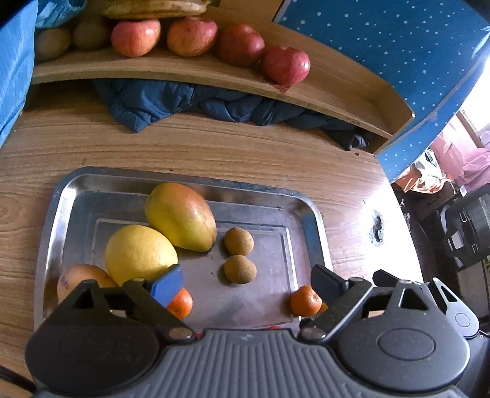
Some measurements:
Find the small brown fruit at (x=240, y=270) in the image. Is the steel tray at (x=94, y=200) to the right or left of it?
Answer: left
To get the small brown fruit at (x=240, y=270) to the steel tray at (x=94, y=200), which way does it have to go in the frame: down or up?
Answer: up
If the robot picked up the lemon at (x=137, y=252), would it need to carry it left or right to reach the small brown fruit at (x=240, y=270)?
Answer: right
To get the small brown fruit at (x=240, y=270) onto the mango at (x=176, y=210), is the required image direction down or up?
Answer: up
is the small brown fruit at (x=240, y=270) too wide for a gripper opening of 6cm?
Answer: no
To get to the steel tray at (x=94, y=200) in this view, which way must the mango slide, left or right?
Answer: left
